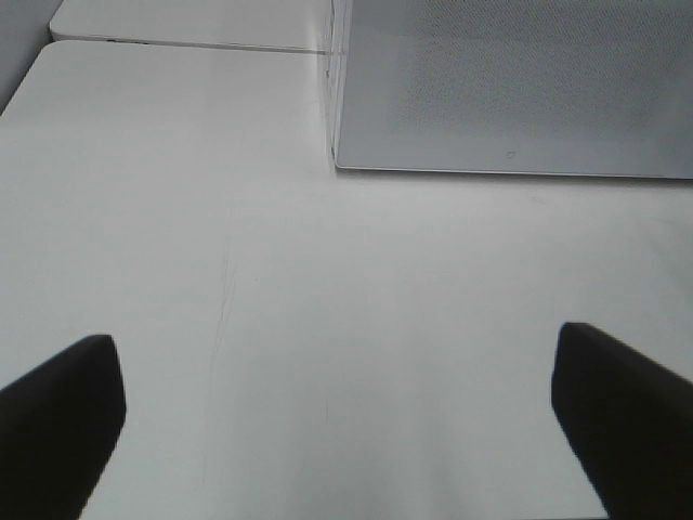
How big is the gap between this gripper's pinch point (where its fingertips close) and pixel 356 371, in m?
0.29

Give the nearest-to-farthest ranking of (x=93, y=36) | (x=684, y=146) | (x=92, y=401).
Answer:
(x=92, y=401) → (x=684, y=146) → (x=93, y=36)

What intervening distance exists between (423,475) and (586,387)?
27.4cm

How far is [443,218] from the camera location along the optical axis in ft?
1.69

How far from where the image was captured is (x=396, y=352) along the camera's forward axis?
41.3 centimetres

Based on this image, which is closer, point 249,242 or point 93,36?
point 249,242

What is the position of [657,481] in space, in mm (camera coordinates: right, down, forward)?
(51, 40, 88)

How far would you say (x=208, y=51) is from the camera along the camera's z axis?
690 millimetres

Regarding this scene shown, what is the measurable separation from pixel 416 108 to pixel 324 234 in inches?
5.61

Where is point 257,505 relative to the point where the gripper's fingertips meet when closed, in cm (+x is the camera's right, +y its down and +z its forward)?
(-5.4, 13.5, 21.3)

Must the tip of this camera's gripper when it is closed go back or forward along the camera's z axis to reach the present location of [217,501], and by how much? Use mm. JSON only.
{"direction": "forward", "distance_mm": 213}

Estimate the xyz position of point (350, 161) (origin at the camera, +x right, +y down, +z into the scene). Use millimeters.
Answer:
(6, -74, 529)

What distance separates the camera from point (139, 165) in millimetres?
537

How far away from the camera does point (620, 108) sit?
1.644 feet

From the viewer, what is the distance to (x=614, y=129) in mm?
517

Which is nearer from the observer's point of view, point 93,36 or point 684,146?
point 684,146

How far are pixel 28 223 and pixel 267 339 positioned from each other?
0.25m

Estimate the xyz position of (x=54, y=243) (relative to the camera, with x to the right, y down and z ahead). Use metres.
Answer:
(-0.249, 0.006, 0.463)

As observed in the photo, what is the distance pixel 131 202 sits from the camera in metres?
0.50

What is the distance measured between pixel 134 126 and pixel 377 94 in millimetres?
275

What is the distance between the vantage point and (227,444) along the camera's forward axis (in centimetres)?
35.7

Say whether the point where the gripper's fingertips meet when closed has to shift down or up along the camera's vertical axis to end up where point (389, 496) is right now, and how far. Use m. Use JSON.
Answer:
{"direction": "down", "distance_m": 0.134}

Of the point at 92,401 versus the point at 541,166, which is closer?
the point at 92,401

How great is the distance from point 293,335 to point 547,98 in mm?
310

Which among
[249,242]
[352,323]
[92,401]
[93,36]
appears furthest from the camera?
[93,36]

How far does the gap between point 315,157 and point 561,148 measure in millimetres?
247

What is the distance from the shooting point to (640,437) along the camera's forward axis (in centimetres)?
9.2
